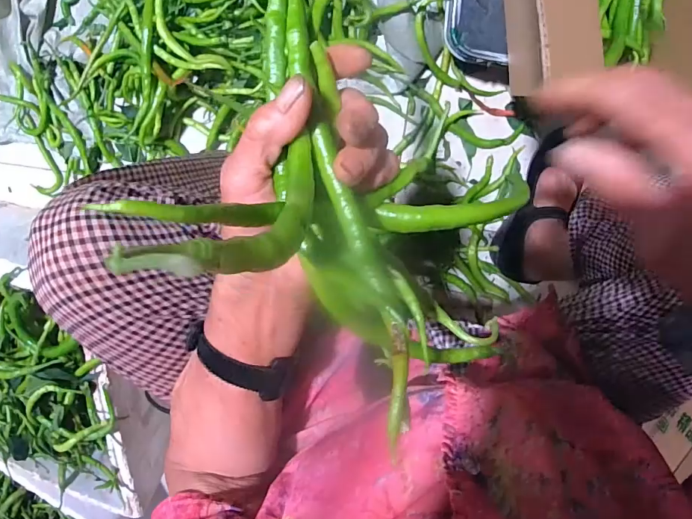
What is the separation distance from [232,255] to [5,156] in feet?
2.647

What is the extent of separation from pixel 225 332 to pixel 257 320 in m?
0.024

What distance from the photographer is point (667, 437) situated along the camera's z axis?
0.658 meters

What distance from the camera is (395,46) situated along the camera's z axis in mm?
542

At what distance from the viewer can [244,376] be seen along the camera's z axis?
0.954 ft

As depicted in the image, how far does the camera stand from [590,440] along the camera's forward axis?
0.268 meters

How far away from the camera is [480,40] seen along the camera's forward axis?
49.7 centimetres

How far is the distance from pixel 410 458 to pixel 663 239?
0.595ft

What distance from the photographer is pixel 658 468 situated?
0.747 feet

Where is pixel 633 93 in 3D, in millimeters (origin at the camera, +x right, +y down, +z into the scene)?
(114, -63, 146)

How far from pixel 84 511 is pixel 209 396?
0.658 metres

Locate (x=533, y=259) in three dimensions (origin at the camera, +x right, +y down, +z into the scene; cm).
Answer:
(25.2, 0.4, 58.3)

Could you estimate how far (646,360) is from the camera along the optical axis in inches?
13.06

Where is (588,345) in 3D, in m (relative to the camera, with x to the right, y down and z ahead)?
(0.218, 0.082, 0.370)

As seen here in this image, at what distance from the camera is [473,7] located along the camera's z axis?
47.9cm

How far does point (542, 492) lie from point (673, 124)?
0.203m

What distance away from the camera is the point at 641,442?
256 mm
